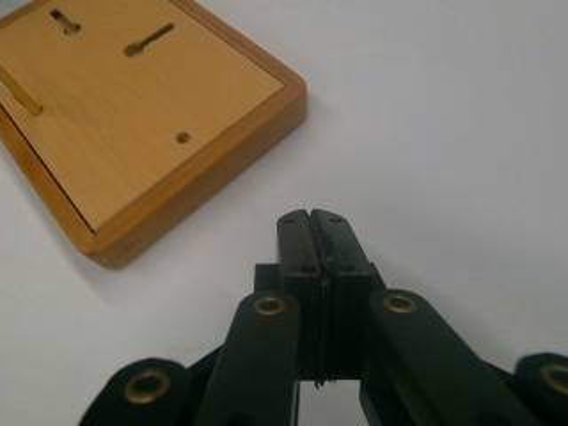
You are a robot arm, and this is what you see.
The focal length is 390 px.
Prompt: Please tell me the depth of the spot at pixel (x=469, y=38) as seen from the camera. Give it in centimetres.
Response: 21.0

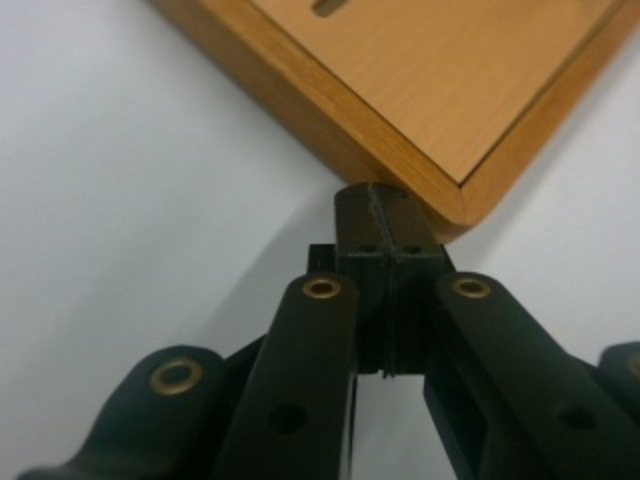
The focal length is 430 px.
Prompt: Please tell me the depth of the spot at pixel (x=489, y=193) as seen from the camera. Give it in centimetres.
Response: 12.6

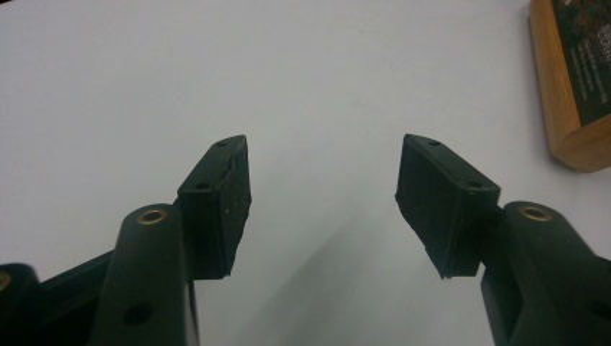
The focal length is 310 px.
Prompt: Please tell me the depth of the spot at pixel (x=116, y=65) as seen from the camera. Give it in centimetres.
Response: 22.4

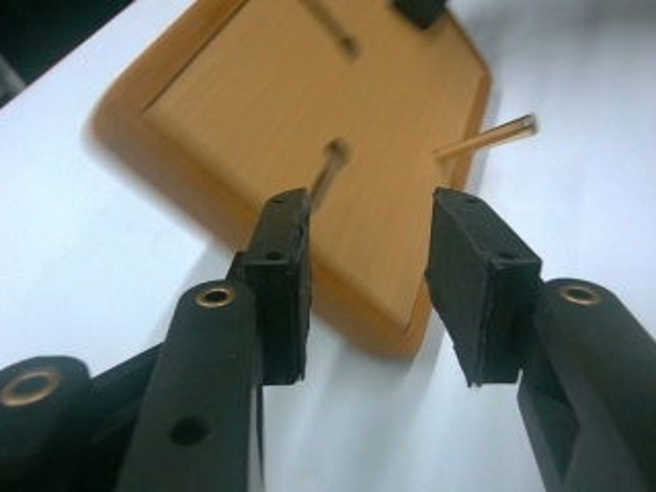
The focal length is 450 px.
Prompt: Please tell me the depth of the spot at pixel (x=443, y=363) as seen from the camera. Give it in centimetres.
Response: 15.6

